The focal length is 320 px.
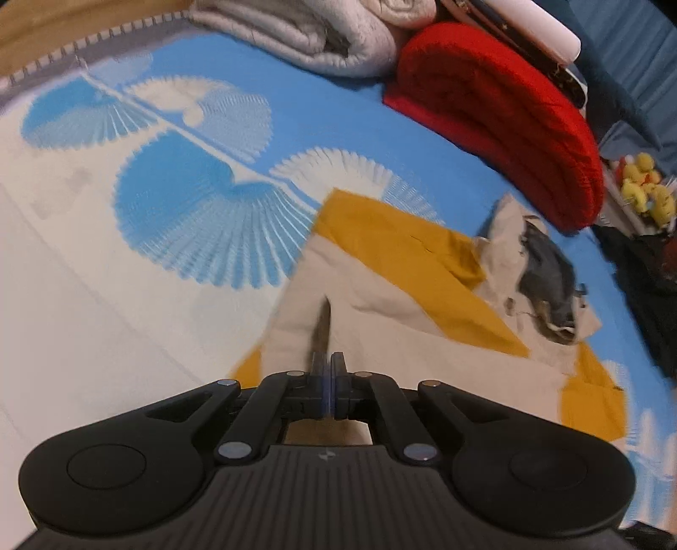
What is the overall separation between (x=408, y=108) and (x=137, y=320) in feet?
2.049

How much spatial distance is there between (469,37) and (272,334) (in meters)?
0.649

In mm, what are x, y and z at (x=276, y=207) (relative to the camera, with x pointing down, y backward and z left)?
(-80, -328, 59)

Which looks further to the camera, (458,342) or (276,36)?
(276,36)

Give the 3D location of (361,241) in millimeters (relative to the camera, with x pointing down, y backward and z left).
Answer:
(-39, -293, -28)

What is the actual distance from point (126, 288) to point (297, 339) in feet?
0.504

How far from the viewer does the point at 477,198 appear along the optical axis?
1.667 ft

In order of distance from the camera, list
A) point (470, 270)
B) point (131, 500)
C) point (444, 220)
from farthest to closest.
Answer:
point (444, 220)
point (470, 270)
point (131, 500)

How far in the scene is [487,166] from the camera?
61.0 centimetres

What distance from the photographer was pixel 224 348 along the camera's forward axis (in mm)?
235

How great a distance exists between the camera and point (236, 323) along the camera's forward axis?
0.249 metres

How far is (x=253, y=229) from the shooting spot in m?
0.305

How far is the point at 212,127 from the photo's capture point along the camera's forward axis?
1.195 ft

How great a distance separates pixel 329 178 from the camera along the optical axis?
1.259ft

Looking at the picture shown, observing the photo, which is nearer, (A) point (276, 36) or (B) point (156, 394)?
(B) point (156, 394)

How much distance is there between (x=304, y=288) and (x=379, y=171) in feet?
0.827

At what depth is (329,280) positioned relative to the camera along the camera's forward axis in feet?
0.891

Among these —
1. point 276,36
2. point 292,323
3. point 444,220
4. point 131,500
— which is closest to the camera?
point 131,500

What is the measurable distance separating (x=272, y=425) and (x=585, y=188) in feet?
2.436

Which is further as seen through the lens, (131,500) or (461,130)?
(461,130)

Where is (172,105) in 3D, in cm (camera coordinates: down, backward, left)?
(-25.9, -36.4, 23.2)

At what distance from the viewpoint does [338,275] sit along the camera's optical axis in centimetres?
27.3

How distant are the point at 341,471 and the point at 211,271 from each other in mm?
240
